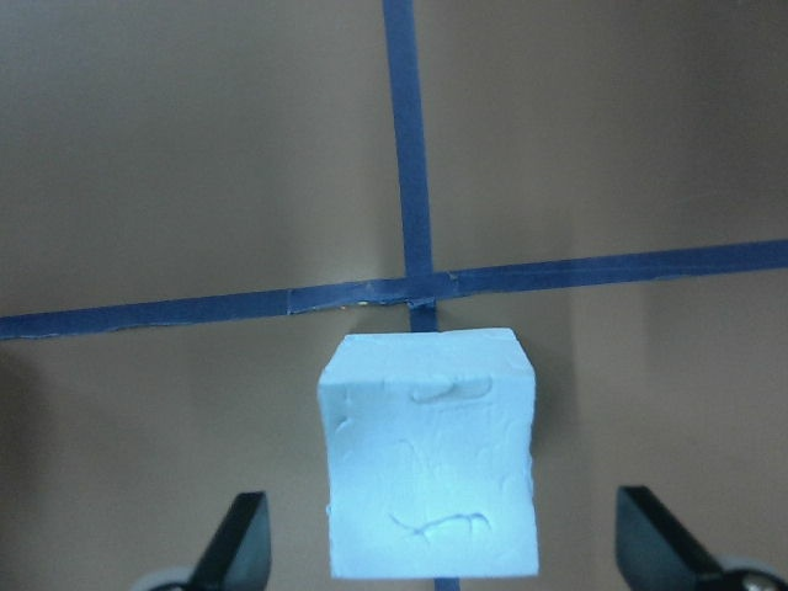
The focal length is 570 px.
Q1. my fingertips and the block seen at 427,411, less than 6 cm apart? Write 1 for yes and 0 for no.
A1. 1

